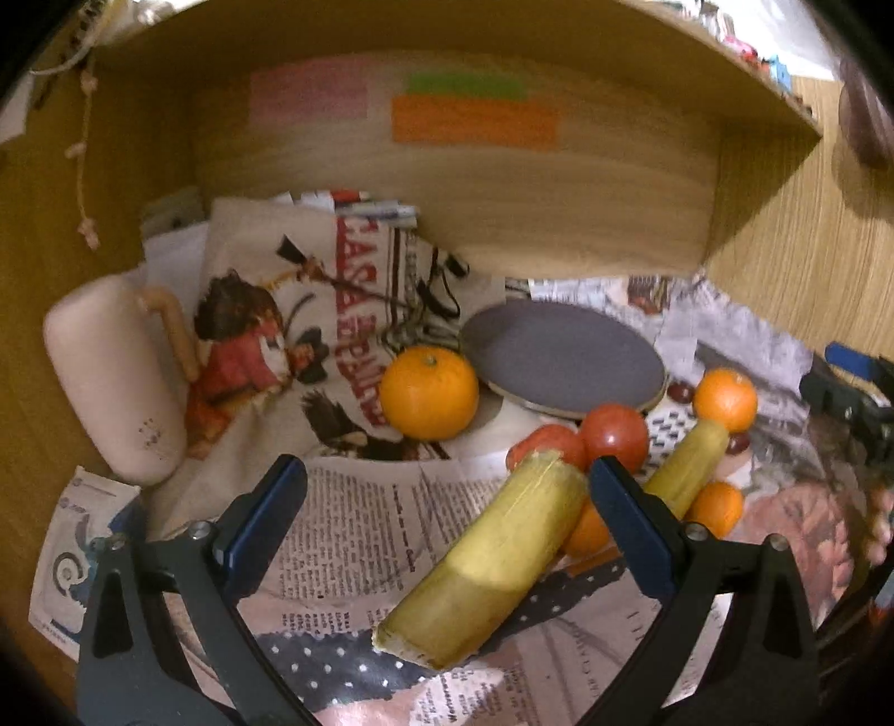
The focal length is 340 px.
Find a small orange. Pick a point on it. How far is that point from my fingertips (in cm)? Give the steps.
Where the fingertips would meet: at (446, 448), depth ≈ 13.1 cm
Small orange: at (429, 386), depth ≈ 21.0 cm
Forward = object depth - fingertip depth = 21.0 - 13.1 = 7.9 cm
Right of the fingertips ≈ -1.0 cm
Down from the fingertips ≈ -1.8 cm
Distance = √(forward² + right² + down²) = √(7.9² + (-1.0)² + (-1.8)²) = 8.2 cm
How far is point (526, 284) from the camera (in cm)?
45.8
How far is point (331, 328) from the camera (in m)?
0.303
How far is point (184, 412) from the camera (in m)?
0.232
